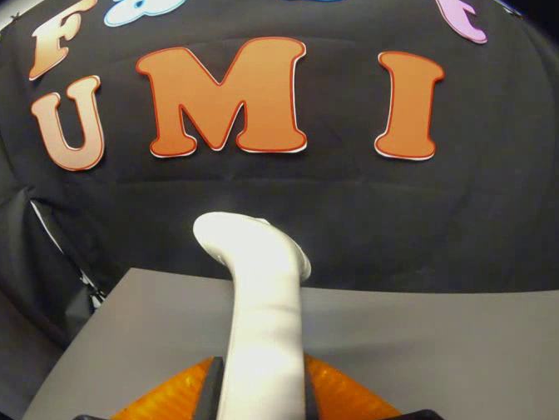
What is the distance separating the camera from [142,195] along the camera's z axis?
753mm

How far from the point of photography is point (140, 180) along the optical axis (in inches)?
28.52

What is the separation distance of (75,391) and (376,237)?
808mm

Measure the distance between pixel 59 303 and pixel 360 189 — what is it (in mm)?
1335

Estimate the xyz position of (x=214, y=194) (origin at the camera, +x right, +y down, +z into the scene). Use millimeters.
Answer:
(-179, -52, 740)

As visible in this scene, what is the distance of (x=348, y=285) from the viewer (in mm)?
866

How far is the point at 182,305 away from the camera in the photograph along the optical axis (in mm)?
211

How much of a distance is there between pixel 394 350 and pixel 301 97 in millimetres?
602

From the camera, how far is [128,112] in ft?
1.992

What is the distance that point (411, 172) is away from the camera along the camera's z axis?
67.1 cm

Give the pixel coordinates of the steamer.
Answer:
[259,358]

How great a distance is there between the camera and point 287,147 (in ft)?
2.165

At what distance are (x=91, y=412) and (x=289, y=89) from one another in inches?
27.52

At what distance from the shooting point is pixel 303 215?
0.764 meters

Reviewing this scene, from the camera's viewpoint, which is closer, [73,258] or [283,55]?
[283,55]

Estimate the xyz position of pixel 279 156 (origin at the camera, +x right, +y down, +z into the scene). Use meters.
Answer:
(0.003, -0.156, 0.675)

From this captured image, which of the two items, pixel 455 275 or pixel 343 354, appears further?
pixel 455 275

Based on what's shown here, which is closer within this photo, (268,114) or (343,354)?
(343,354)
